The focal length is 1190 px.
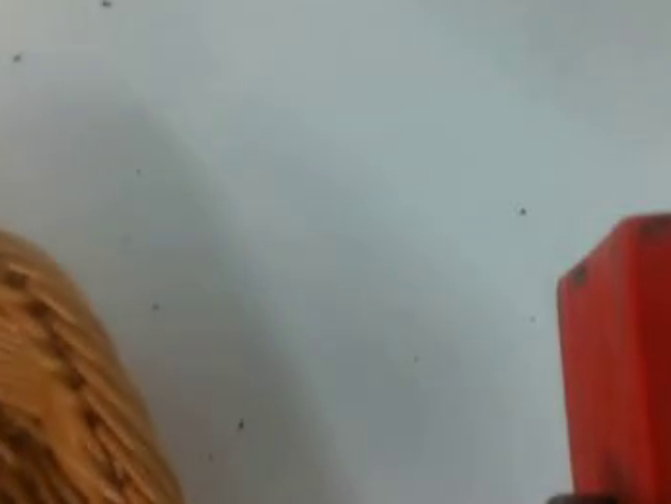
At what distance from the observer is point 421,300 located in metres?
0.297

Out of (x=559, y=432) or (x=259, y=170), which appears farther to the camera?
(x=259, y=170)

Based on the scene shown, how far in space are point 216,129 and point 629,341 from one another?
22.3 cm

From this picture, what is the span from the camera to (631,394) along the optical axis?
100 mm

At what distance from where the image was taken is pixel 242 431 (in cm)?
29.5

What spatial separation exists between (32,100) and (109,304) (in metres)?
0.058

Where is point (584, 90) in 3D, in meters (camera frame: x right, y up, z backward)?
(0.064, 0.041, -0.303)

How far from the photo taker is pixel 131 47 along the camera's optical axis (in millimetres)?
317

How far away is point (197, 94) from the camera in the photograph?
1.027 ft

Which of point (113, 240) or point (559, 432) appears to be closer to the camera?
point (559, 432)

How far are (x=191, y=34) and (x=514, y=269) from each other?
0.105m

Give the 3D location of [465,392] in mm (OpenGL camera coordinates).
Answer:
(32, -34, -291)

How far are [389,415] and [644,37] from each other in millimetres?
117

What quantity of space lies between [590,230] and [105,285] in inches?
4.83

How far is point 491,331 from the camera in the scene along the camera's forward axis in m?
0.294

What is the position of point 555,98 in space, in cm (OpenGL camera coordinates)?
(5.6, 3.9, -30.3)

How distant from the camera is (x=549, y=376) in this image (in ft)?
0.952

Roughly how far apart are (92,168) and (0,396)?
2.51 inches

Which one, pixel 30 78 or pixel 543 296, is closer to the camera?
pixel 543 296

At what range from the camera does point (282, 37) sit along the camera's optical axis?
31.4cm

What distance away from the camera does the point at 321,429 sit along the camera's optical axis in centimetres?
29.3
